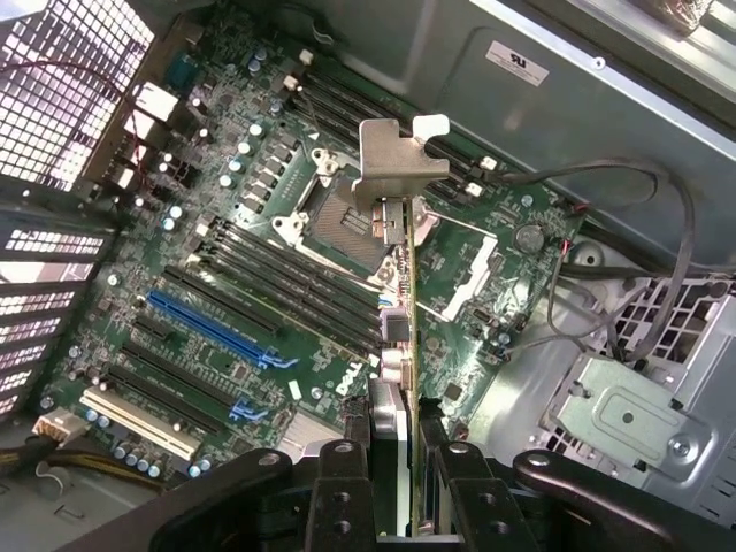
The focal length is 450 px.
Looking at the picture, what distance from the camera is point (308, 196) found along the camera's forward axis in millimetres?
317

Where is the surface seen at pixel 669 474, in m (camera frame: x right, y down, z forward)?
(0.171, 0.109, 0.253)

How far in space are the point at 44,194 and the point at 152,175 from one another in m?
0.070

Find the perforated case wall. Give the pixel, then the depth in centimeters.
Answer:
(59, 92), 23.2 centimeters

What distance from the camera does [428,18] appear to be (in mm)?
219

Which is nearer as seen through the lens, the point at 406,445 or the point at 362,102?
the point at 406,445

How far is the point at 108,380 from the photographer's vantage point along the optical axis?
0.316 metres

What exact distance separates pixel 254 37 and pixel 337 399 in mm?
264

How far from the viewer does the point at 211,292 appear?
31.6 centimetres

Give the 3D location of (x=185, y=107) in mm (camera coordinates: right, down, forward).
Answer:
(-122, -118, 304)

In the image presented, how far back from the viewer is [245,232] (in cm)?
31.8

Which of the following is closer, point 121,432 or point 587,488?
point 587,488

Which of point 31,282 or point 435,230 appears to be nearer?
point 31,282

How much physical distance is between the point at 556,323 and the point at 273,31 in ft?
0.973

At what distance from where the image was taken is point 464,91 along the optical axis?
0.878 feet

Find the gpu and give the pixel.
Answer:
(389, 162)

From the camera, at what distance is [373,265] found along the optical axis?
0.320 metres

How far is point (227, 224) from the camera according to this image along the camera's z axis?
1.039 ft

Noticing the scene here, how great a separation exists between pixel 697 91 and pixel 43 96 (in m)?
0.296
